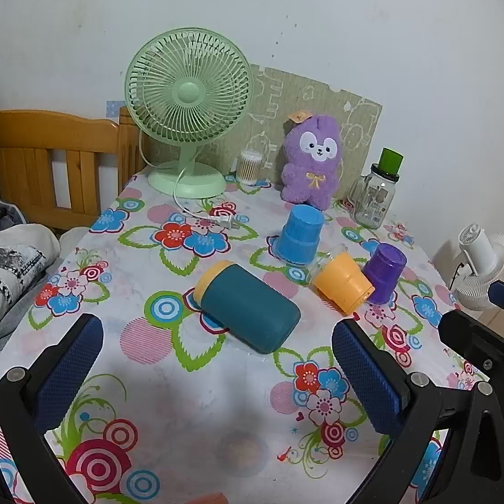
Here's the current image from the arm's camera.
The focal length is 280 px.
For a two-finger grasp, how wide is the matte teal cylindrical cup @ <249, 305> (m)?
approx. 0.065 m
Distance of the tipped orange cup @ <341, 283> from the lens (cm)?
approx. 33.0 cm
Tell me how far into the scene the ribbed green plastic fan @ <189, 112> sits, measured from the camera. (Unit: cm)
approx. 42.2 cm
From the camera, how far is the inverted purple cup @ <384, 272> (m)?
approx. 0.341 m
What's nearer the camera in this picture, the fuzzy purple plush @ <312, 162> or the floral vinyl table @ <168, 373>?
the floral vinyl table
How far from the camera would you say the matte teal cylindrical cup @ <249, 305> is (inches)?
approx. 10.8 in
